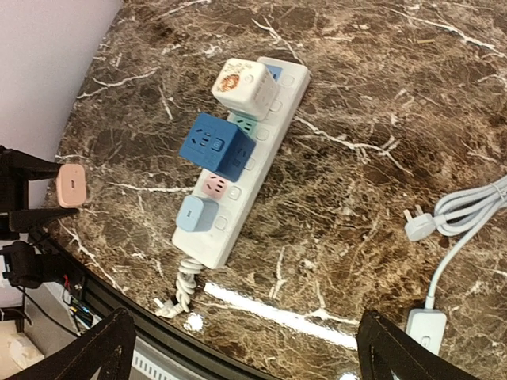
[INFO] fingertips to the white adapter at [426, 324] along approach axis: 86 mm
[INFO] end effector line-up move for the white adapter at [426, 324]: right 205 mm, down 152 mm
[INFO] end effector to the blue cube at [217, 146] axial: 223 mm
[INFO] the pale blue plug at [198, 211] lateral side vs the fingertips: left
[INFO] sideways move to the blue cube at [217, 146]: left 32 mm
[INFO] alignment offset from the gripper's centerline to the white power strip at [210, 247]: left 47 mm, down 127 mm
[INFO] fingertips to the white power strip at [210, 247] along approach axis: 217 mm
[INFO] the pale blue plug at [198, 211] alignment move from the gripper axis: left 56 mm, down 69 mm
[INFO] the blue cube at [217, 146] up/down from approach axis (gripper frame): up 5 mm
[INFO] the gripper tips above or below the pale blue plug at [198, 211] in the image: below
